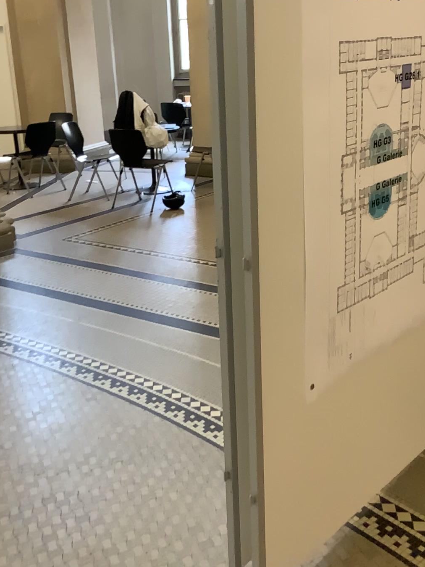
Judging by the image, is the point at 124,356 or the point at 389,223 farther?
the point at 124,356

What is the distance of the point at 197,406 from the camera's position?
2.99 meters

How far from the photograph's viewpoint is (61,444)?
2.75 m

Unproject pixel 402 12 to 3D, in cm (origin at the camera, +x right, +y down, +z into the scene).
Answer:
(50, -71, 172)

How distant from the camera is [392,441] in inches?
86.4

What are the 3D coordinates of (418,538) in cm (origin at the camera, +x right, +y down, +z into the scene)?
(64, 80, 214)

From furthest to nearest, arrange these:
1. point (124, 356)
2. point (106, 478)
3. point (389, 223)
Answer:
point (124, 356) → point (106, 478) → point (389, 223)

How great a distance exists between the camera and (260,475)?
165cm

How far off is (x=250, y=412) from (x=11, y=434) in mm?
1581

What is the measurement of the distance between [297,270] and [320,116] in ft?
1.20

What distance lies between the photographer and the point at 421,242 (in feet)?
6.73

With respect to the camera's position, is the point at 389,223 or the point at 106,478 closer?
the point at 389,223

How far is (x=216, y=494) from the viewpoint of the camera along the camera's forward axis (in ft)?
7.85

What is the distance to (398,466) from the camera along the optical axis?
2.28 m

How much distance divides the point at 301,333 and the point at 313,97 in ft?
1.87

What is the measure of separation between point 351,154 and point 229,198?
36cm

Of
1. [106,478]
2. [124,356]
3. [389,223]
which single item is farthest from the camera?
[124,356]

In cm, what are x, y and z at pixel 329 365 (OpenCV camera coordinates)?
(31, 22, 179)

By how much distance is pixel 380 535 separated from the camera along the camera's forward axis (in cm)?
216

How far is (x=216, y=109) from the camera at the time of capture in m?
1.49

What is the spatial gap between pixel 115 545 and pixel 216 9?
1654 millimetres

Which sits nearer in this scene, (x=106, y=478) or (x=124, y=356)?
(x=106, y=478)

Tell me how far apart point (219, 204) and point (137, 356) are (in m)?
2.06
